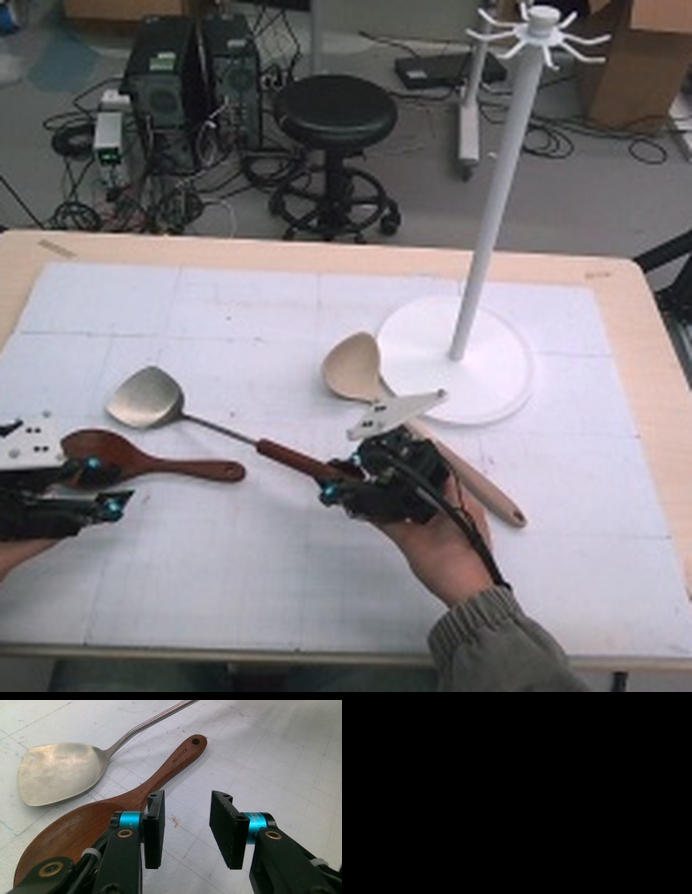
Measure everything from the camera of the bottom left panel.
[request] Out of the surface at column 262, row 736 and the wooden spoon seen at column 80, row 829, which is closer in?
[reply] The wooden spoon seen at column 80, row 829.
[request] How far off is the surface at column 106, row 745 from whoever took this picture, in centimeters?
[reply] 20.8 cm.
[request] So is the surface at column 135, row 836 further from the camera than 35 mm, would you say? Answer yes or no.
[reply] Yes.
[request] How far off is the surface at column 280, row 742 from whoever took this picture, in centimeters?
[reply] 21.8 cm.
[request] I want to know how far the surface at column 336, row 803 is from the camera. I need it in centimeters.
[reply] 17.4 cm.
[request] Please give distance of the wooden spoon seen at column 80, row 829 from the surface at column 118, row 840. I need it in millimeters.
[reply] 96 mm.
